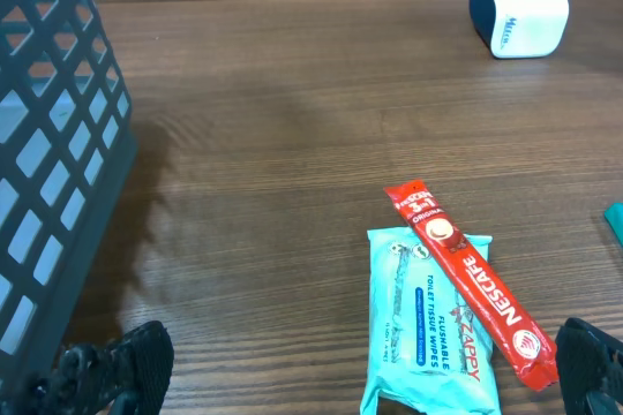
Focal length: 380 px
I'm aiming for the mint wipes packet seen at x=429, y=370: left or right from here?
Right.
left or right of the jaws: the red stick packet seen at x=527, y=346
Right.
how much further does the gripper need to advance to be level with the mint wipes packet seen at x=429, y=370
6.3 centimeters.
how far in front of the tool tip is the red stick packet seen at x=527, y=346, along the approach
7.5 centimeters.
up or down in the cam view to aim at the red stick packet seen at x=527, y=346
Down.
